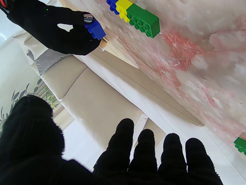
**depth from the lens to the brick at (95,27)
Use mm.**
approximately 272mm

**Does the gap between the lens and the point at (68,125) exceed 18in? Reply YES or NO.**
YES

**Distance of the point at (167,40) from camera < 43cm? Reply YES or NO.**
YES

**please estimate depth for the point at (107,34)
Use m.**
approximately 0.556m

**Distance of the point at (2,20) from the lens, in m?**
approximately 2.200m

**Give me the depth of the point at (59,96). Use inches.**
approximately 26.5in

